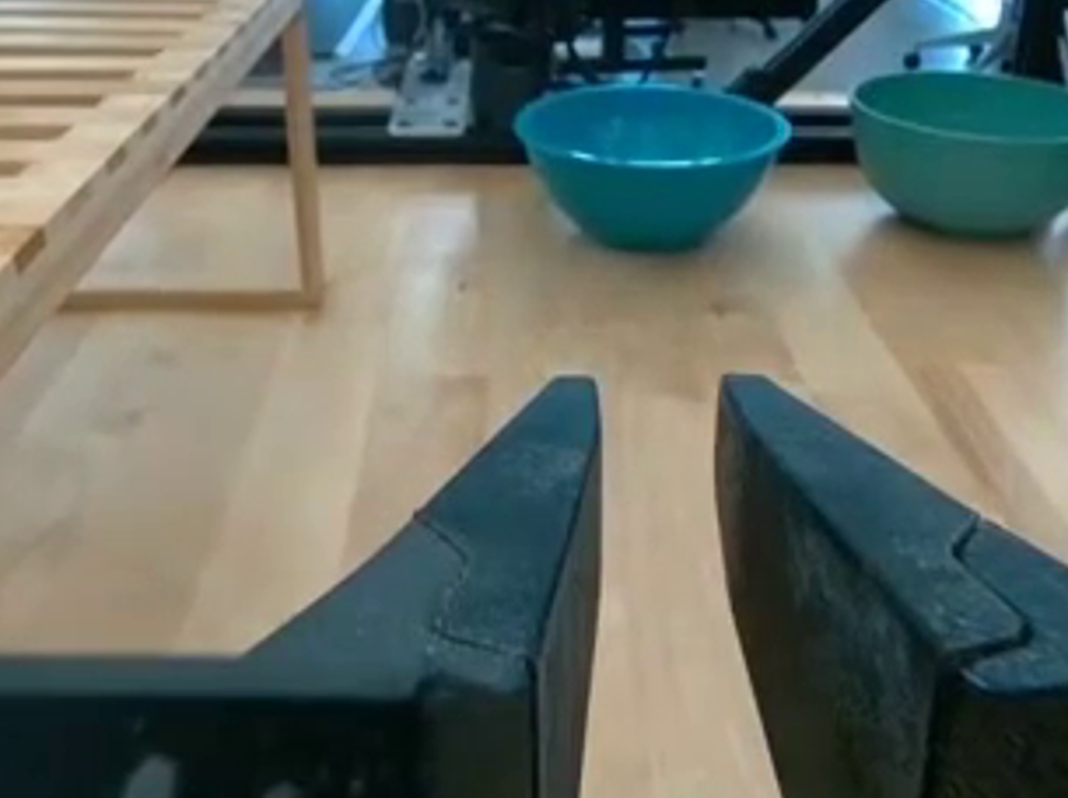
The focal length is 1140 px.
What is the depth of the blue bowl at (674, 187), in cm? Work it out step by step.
Real span: about 12.6 cm
Opposite edges: (534, 168), (772, 168)
Apparent span = 772 - 534 = 238 px
Distance from the camera = focal length * real span / apparent span = 1140 * 12.6 / 238 = 60.4 cm
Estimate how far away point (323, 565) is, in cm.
38.1
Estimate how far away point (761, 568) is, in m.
0.088
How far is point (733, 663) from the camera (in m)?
0.341
